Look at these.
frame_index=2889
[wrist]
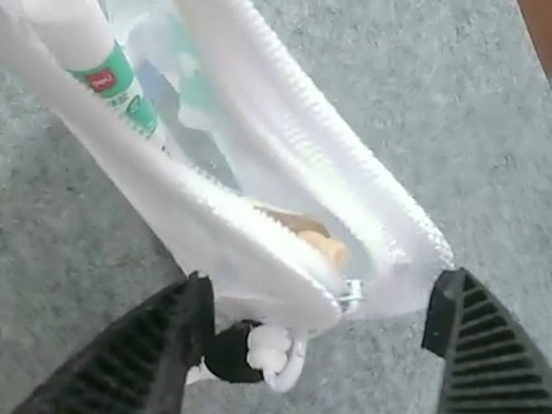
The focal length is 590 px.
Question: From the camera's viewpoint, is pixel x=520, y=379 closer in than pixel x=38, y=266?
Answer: Yes

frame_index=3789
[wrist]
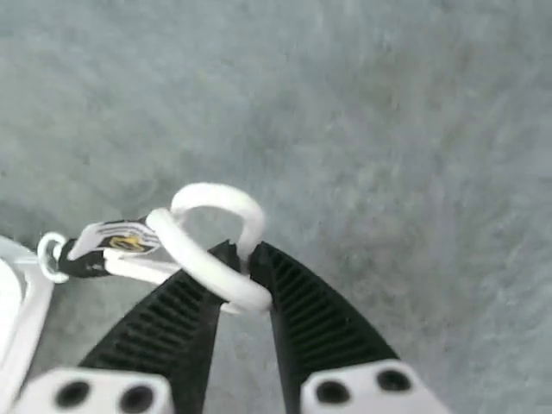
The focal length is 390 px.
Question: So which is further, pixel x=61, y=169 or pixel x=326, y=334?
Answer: Pixel x=61, y=169

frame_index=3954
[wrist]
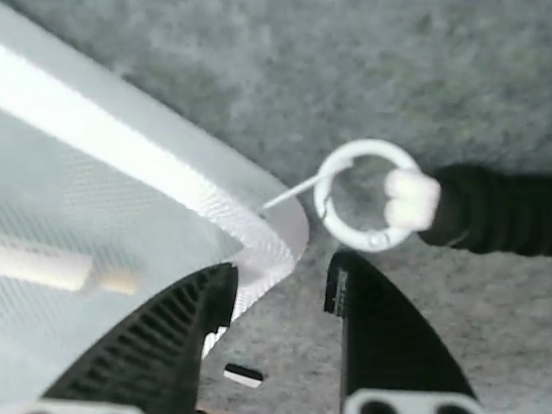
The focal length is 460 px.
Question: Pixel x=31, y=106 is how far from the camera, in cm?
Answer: ~11.1 cm

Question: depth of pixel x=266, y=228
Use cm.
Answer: ~12.4 cm

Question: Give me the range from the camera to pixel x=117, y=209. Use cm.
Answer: ~14.2 cm

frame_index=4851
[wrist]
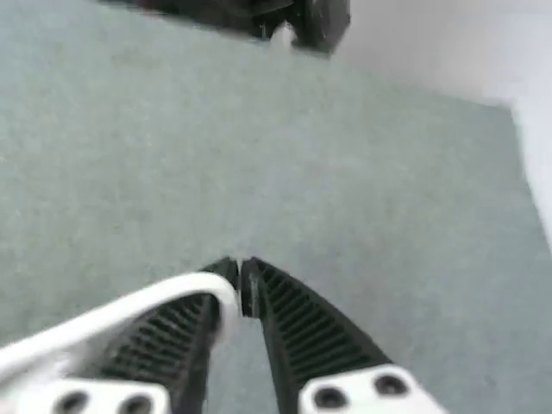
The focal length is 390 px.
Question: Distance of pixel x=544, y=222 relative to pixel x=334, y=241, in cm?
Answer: ~27.4 cm

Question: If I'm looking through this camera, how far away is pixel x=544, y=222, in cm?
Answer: ~46.0 cm

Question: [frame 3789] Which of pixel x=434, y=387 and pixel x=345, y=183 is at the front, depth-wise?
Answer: Pixel x=345, y=183

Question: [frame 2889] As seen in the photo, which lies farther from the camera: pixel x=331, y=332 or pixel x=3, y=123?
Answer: Pixel x=331, y=332

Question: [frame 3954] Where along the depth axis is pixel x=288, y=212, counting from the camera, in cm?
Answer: ~13.0 cm

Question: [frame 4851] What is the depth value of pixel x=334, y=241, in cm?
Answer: ~37.4 cm

